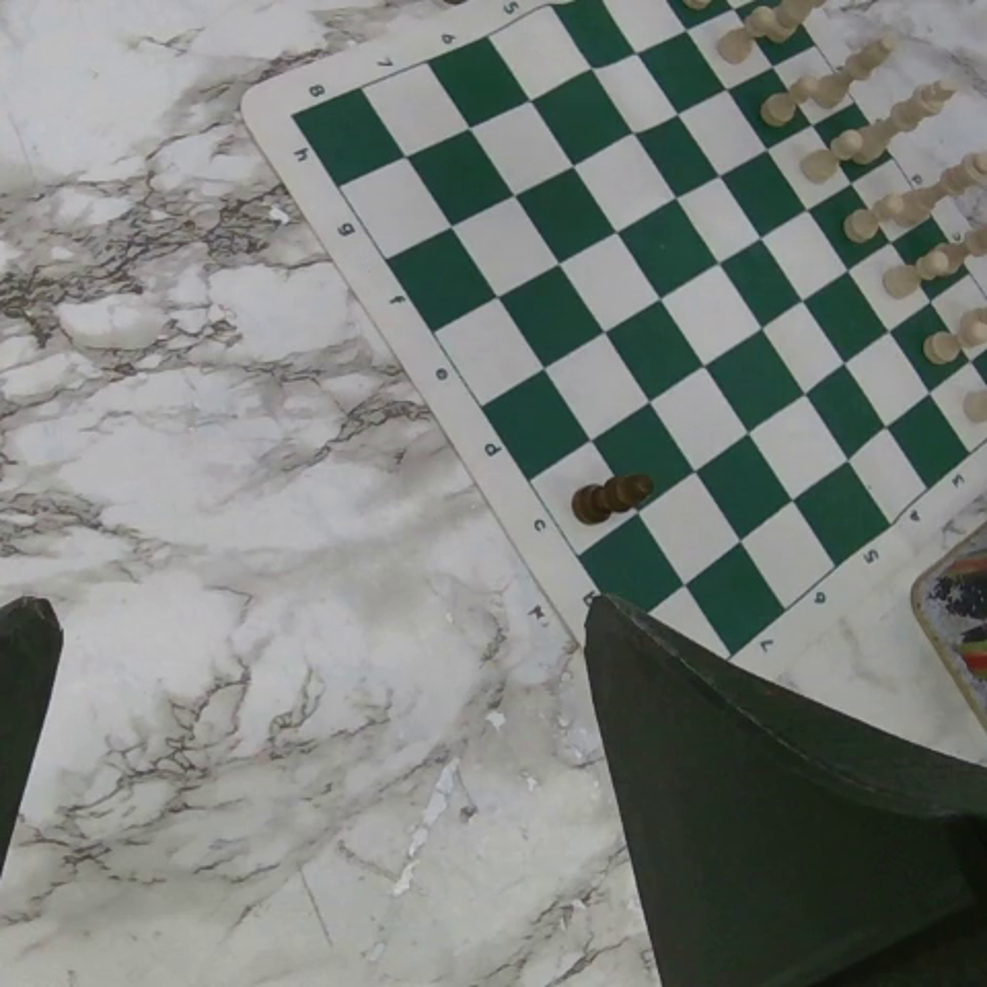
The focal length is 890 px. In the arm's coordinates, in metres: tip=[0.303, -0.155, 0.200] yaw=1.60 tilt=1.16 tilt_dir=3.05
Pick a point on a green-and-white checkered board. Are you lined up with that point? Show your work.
Green-and-white checkered board: pixel (640, 319)
Where the gripper would land if lowered straight down: (203, 690)
Offset right in the picture ≈ 0.190 m
Offset up in the picture ≈ 0.169 m
Picture right, in the arm's axes = (cos(yaw), sin(yaw)) = (cos(1.60), sin(1.60)) = (-0.029, 1.000)
Picture up, in the arm's axes = (-sin(yaw), cos(yaw)) = (-1.000, -0.029)
Move = offset right × picture right + offset up × picture up = 0.190 × (-0.029, 1.000) + 0.169 × (-1.000, -0.029) = (-0.175, 0.185) m
New position = tip + move = (0.303, -0.155) + (-0.175, 0.185) = (0.128, 0.030) m
Distance to move = √((-0.175)² + 0.185²) = 0.255 m
Lined up (within 0.02 m)? 0.255 ≥ 0.02, so no
